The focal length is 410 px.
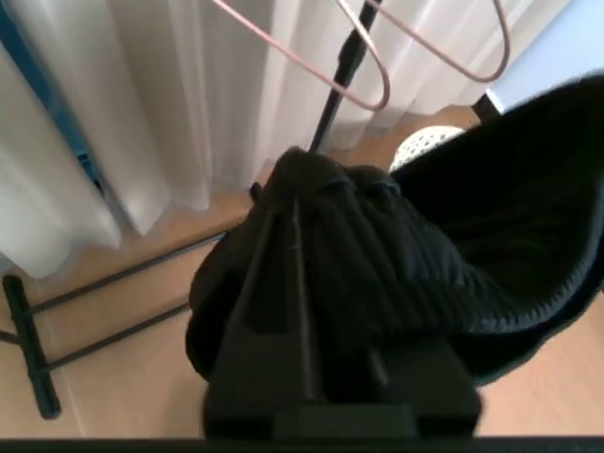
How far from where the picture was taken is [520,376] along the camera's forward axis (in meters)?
1.332

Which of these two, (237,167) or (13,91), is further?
(237,167)

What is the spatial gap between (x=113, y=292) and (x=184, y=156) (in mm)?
483

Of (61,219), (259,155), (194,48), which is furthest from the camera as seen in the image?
(259,155)

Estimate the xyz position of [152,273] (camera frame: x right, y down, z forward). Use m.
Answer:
(-0.448, 0.141, 1.217)

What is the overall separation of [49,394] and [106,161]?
2.165ft

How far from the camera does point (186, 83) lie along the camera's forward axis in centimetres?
75.8

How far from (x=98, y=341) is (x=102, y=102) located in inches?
27.78

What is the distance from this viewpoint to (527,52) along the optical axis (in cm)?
138.8

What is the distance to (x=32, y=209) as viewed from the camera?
936mm

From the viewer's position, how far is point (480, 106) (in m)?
1.637

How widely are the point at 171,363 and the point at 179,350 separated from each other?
39 mm

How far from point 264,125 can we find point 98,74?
49.2 cm

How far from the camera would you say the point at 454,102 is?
1630 millimetres

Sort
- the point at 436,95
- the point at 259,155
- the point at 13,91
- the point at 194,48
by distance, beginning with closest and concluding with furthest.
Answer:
the point at 13,91, the point at 194,48, the point at 259,155, the point at 436,95

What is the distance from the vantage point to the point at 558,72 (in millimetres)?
1333

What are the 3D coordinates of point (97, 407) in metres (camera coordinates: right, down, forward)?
(-0.542, 0.478, 1.061)

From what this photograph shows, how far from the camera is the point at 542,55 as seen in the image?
1.352 meters

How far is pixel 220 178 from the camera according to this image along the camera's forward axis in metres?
1.315

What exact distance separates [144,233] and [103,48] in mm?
654

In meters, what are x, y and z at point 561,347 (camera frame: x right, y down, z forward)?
(0.868, 0.407, 1.400)

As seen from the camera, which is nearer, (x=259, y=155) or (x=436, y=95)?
(x=259, y=155)
